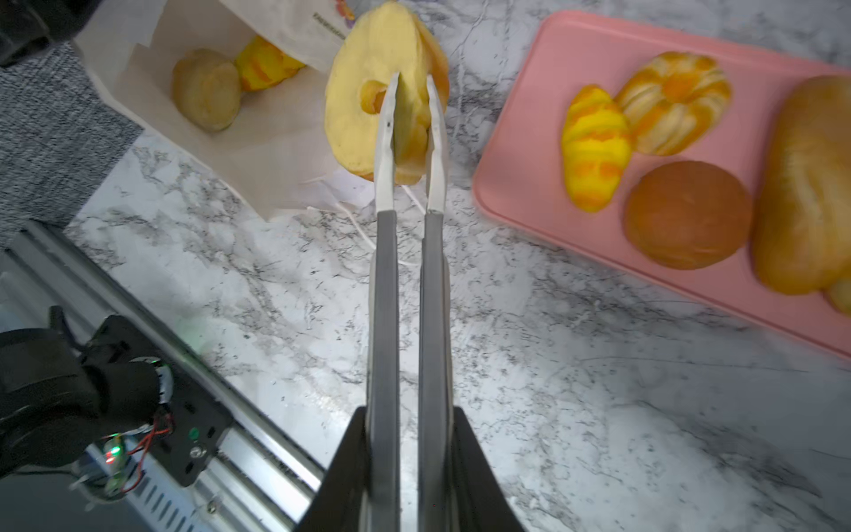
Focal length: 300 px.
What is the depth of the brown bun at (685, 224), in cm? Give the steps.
True size ~ 9.1 cm
Opposite edges: (678, 268), (697, 161)
Apparent size = sqrt((697 - 678)**2 + (268 - 161)**2) = 109 px
Distance from the camera = focal length * true size / apparent size = 300 * 9.1 / 109 = 25.0 cm
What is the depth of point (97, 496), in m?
0.30
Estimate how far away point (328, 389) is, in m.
0.30
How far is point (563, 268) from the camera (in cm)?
29.9
